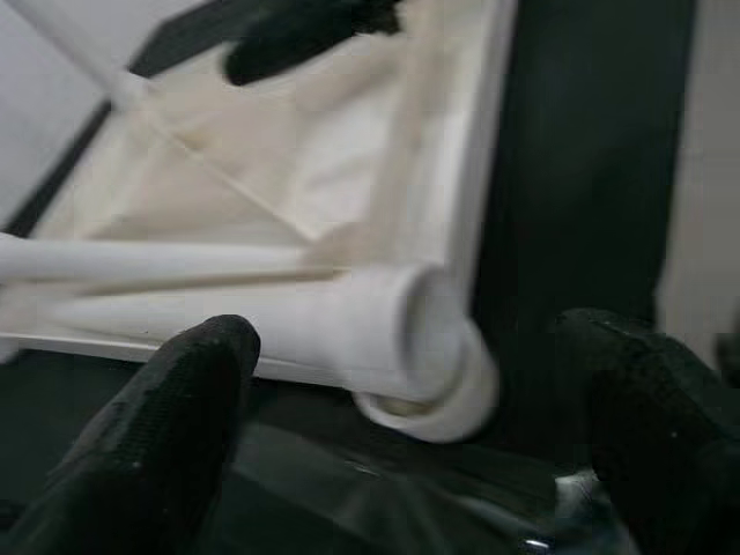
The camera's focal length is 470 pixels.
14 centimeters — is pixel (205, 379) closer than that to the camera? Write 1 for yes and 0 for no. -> 1
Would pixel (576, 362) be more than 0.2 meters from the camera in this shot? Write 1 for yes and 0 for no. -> 0
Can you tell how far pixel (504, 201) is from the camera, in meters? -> It's about 0.28 meters away.
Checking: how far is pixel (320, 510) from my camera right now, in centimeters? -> Maybe 24 centimeters.
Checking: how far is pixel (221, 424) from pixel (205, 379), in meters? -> That's roughly 0.01 meters.
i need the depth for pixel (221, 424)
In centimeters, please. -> Close to 8 centimeters.
